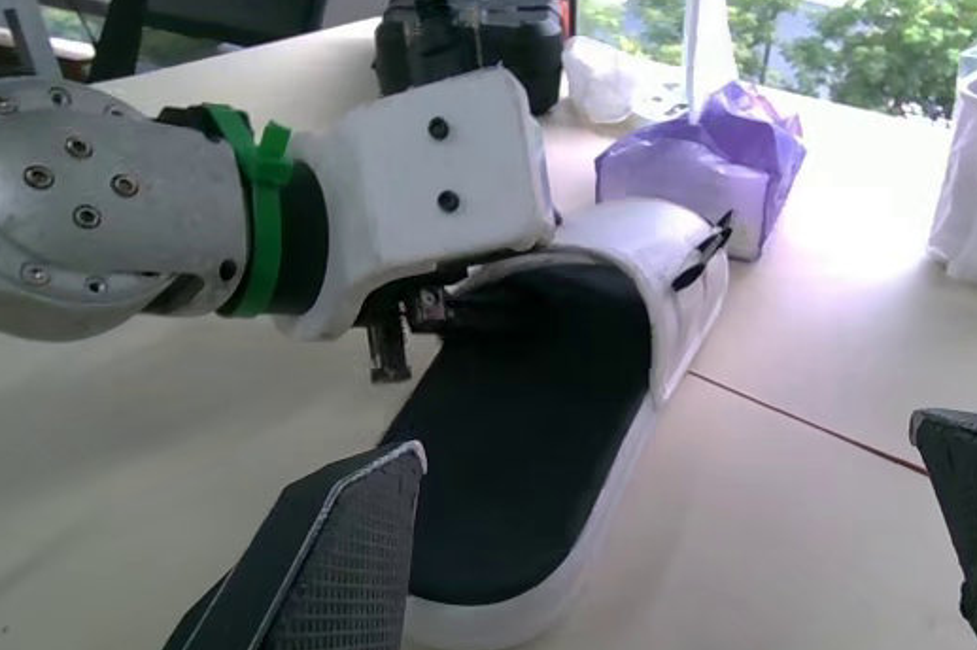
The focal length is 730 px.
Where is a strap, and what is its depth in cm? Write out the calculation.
Pixel: (265, 163)
Edges: (249, 127), (267, 307)
Span in the image = √((267 - 249)² + (307 - 127)²) = 181 px
Actual span ≈ 4.7 cm
Depth = focal length × actual span / span in the image = 730 × 4.7 / 181 = 19.0 cm
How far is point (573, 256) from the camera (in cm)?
25.1
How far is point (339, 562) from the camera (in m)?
0.074
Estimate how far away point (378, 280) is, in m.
0.198
